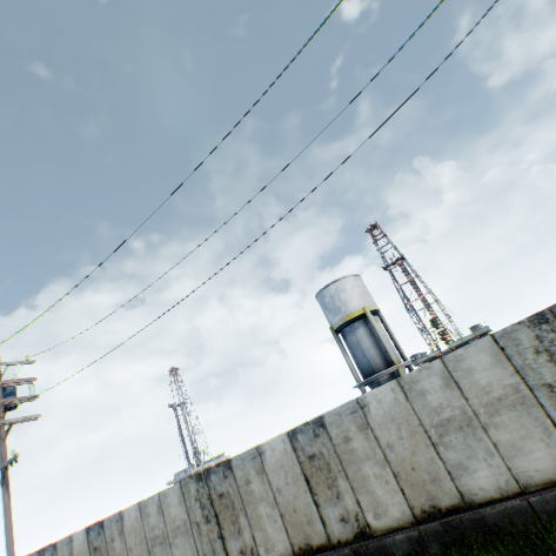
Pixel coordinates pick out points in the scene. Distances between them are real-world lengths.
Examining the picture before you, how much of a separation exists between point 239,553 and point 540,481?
8.46 m

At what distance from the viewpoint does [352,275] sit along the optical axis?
30411mm

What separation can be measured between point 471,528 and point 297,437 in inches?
174

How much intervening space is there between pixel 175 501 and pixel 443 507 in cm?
885

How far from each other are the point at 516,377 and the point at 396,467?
3.50 m

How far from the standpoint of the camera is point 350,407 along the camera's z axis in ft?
34.0

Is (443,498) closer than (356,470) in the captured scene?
Yes

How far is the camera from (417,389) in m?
9.49

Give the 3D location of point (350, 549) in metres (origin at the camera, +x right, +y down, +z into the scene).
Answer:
(1.79, 6.70, 9.97)

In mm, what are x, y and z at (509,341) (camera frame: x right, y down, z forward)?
(5049, 1335, 8566)

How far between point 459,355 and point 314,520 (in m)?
5.88

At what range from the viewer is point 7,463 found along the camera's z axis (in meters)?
11.2

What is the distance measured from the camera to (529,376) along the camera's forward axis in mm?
8328

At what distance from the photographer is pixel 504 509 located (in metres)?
8.34

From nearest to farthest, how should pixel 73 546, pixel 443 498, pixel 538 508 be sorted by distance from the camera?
pixel 538 508, pixel 443 498, pixel 73 546

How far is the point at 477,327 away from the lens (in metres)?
67.4

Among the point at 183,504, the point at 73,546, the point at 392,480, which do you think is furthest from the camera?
the point at 73,546

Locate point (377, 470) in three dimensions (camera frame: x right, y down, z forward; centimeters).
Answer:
(246, 473, 983)

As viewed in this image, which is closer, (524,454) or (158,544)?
(524,454)

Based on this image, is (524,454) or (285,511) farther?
(285,511)

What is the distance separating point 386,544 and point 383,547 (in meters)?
0.09

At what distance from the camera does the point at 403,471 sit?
9501 mm

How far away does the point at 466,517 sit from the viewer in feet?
28.5
